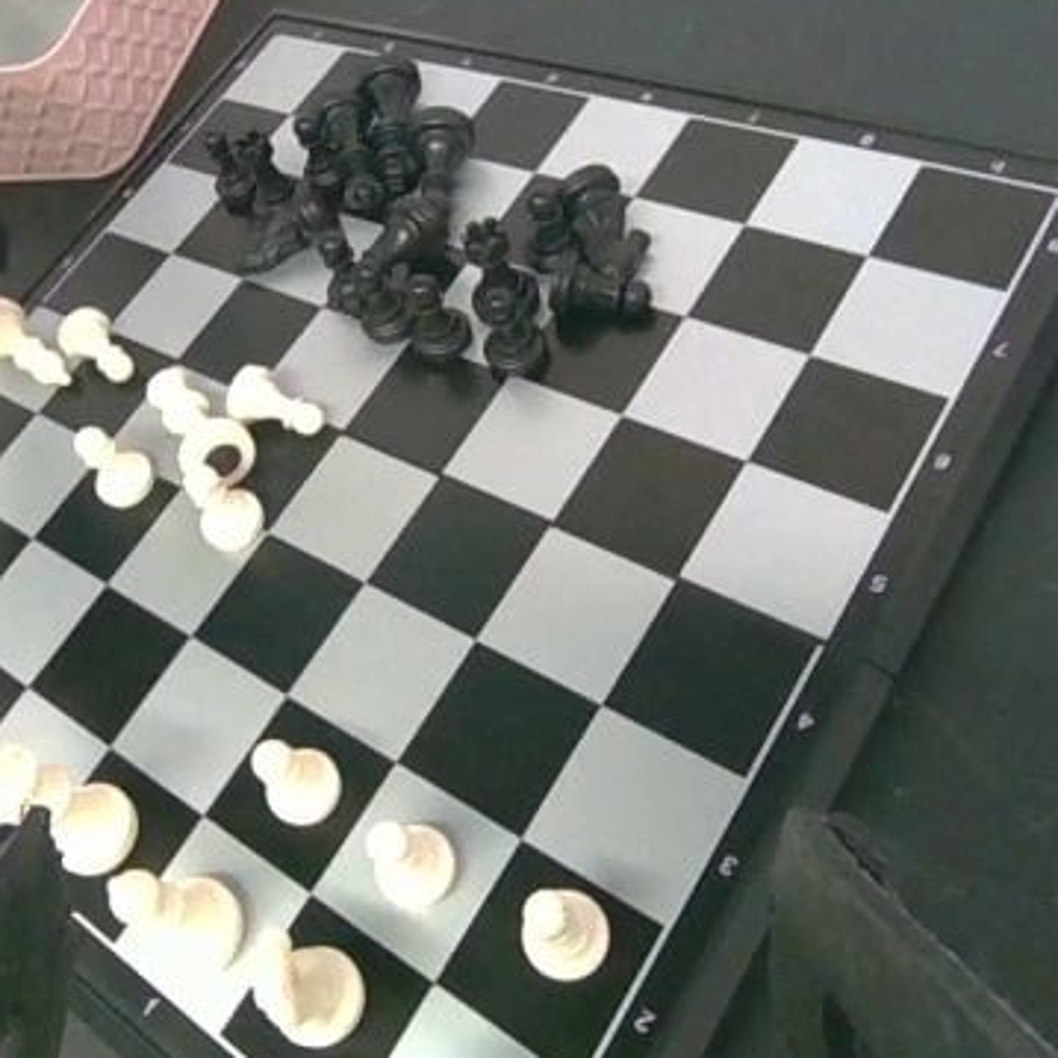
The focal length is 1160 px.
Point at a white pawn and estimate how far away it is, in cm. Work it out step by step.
Pixel: (302, 776)
Edges: (259, 776), (339, 796)
Apparent size = sqrt((339 - 259)**2 + (796 - 776)**2) = 82 px
Actual size ~ 1.7 cm
Distance = focal length * actual size / apparent size = 1160 * 1.7 / 82 = 24.0 cm
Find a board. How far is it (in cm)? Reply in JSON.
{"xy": [584, 614], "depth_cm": 24.7}
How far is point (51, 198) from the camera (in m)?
0.418
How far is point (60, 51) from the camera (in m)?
0.379
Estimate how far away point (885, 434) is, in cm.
24.8
